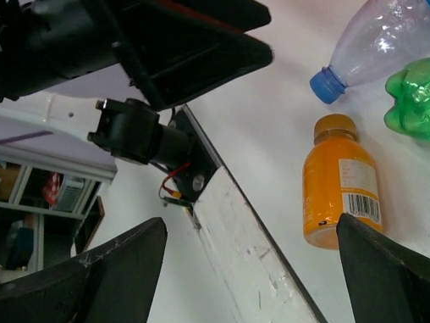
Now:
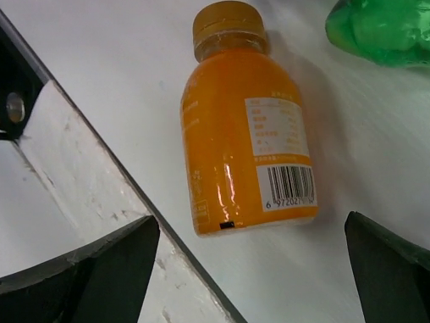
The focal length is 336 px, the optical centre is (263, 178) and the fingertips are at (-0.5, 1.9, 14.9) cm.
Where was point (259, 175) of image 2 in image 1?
[343, 197]
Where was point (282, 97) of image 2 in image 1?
[360, 160]
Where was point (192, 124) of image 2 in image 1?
[308, 173]
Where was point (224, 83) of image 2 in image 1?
[328, 152]
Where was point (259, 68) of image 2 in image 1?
[348, 145]
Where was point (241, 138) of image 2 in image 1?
[335, 178]
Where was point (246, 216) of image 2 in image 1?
[334, 218]
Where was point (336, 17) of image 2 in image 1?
[390, 114]
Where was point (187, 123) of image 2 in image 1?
[305, 174]
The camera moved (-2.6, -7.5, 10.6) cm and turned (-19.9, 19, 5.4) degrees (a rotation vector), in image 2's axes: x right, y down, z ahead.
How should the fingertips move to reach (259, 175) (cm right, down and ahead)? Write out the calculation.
In image 1: (343, 197)
Lens distortion: small
With the camera's turn undone = (343, 197) rotated by (19.9, -19, -5.4) degrees = (226, 75)
Shift in y = 75 - 175 = -100 px
Pixels from centre = 75 - 178 = -103 px
Depth = (focal length * move down - pixels from centre * move ahead) / shift = (336 * (-7.5) - (-103) * 10.6) / (-100) = (-2520 - (-1091.8)) / (-100) = -1428.2 / (-100) = 14.3 cm
Right of the camera = (x - centre x) * depth / focal length = (259 - 263) * 14.3 / 336 = -0.2 cm
Down from the camera = (y - centre y) * depth / focal length = (175 - 178) * 14.3 / 336 = -0.1 cm
Offset = (right, down, depth) - fingertips = (-0.2, -0.1, 14.3) - (-0.5, 1.9, 14.9) = (0.3, -2.0, -0.6) cm
Is that point where the fingertips would close? maybe
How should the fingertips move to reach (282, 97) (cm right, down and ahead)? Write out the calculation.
In image 1: (360, 160)
Lens distortion: small
With the camera's turn undone = (360, 160) rotated by (19.9, -19, -5.4) degrees = (240, 34)
Shift in y = 34 - 97 = -63 px
Pixels from centre = 34 - 178 = -144 px
Depth = (focal length * move down - pixels from centre * move ahead) / shift = (336 * (-7.5) - (-144) * 10.6) / (-63) = (-2520 - (-1526.4)) / (-63) = -993.6 / (-63) = 15.8 cm
Right of the camera = (x - centre x) * depth / focal length = (282 - 263) * 15.8 / 336 = 0.9 cm
Down from the camera = (y - centre y) * depth / focal length = (97 - 178) * 15.8 / 336 = -3.8 cm
Offset = (right, down, depth) - fingertips = (0.9, -3.8, 15.8) - (-0.5, 1.9, 14.9) = (1.4, -5.7, 0.9) cm
Is that point where the fingertips would close? no
